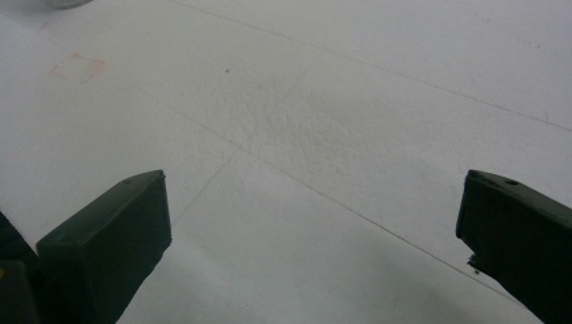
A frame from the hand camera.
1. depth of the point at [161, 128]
It's roughly 188mm from the lens.
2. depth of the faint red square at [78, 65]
It's roughly 238mm from the lens.
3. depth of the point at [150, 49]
It's roughly 234mm from the lens.
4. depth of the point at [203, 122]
It's roughly 186mm from the lens.
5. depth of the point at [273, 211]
It's roughly 149mm from the lens.
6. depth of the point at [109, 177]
It's roughly 175mm from the lens.
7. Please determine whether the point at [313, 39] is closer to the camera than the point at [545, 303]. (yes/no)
No
